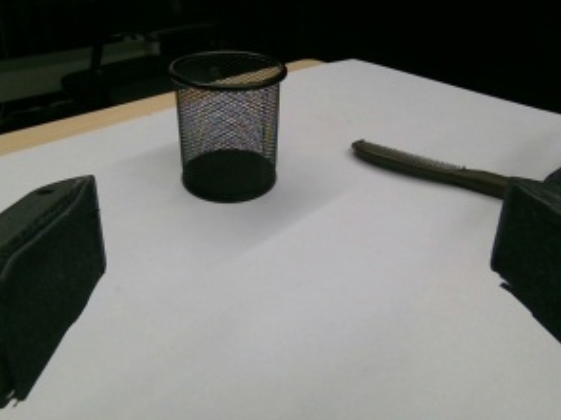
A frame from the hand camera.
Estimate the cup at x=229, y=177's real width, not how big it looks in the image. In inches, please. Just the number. 2.9
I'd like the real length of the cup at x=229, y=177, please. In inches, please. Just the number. 5.0
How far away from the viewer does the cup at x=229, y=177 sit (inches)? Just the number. 12.8
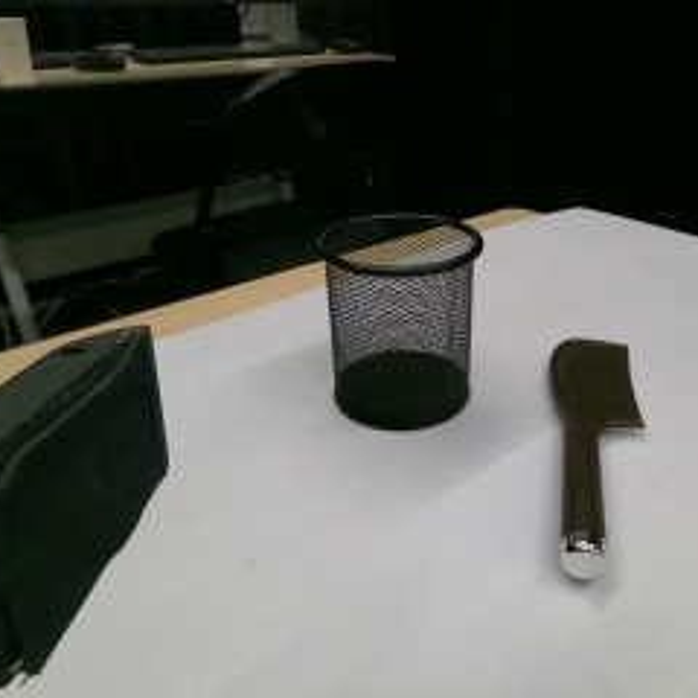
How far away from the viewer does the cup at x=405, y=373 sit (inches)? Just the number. 13.4
